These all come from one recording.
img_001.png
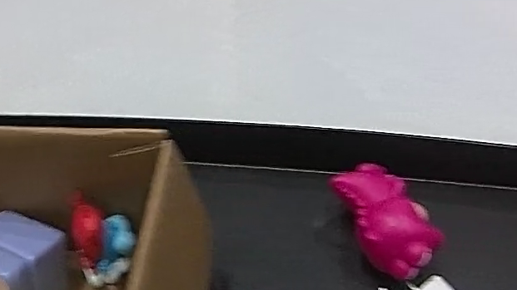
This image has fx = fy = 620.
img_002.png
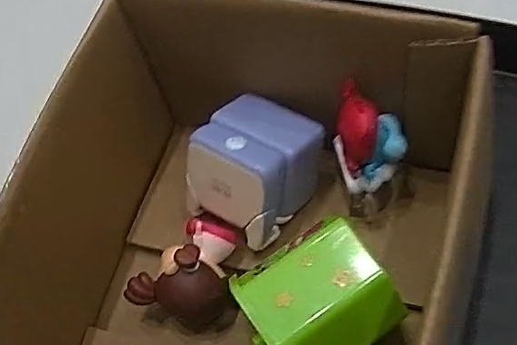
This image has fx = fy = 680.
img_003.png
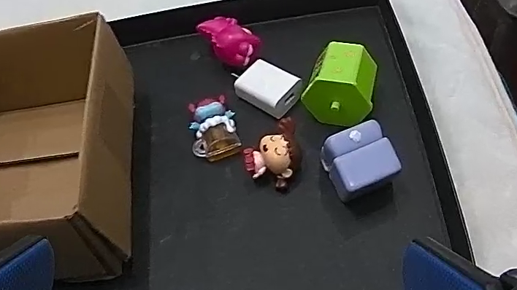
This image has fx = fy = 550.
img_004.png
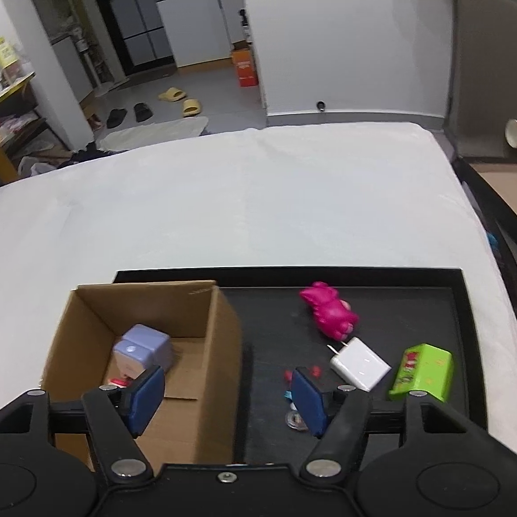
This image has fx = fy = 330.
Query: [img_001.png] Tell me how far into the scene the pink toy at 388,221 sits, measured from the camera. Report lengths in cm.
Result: 28.9
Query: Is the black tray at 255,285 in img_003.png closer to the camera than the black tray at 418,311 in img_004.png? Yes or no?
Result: No.
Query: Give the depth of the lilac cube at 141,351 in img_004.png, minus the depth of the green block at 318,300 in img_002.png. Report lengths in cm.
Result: 6.4
